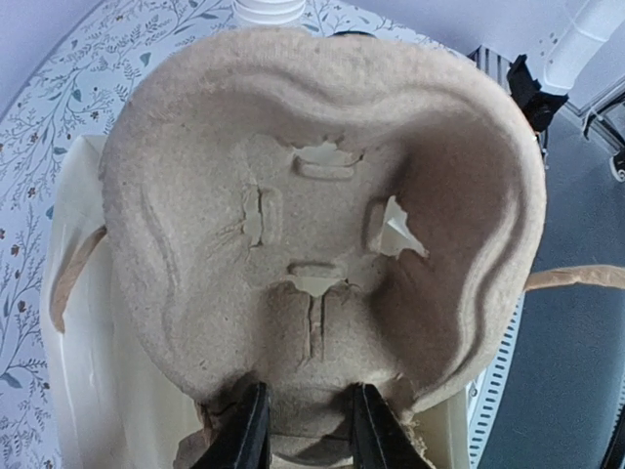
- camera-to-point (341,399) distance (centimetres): 9
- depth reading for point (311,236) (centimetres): 10
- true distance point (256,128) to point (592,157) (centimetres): 76
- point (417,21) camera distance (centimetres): 54
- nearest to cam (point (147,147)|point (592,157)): point (147,147)
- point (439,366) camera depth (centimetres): 9
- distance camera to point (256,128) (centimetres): 8
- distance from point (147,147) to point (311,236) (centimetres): 5
